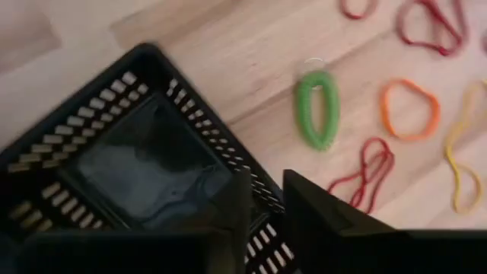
the green coil long side: 0.062 m
